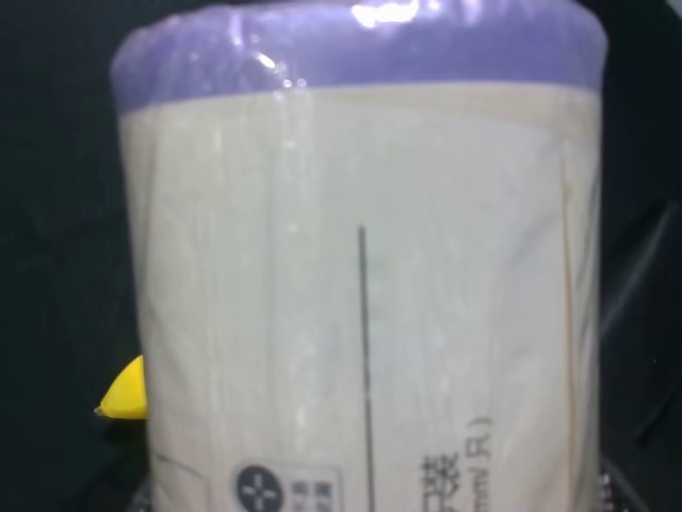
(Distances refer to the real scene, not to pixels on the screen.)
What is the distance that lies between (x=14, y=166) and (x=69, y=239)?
0.178 feet

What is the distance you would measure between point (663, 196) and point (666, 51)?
4.61 inches

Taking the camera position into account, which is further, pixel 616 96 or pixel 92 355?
pixel 616 96

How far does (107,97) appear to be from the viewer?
389 mm

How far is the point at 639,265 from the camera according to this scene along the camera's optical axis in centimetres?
35.8

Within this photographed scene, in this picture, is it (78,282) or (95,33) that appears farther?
(95,33)

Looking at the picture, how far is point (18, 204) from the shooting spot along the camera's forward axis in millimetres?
357

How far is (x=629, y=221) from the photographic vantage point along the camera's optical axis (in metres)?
0.391

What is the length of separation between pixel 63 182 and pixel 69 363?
10.2cm

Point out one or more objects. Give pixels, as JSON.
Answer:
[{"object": "canister", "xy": [362, 278]}]

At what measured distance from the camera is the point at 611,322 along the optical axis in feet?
1.134

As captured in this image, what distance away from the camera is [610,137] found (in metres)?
0.416

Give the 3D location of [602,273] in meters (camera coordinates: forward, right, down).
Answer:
(0.365, 0.145, 0.009)

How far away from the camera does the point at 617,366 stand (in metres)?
0.344

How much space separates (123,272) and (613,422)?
0.890 ft

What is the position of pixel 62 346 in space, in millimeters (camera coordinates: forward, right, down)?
(334, -143, 45)

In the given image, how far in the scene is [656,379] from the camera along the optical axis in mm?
351

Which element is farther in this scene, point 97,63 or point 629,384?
point 97,63
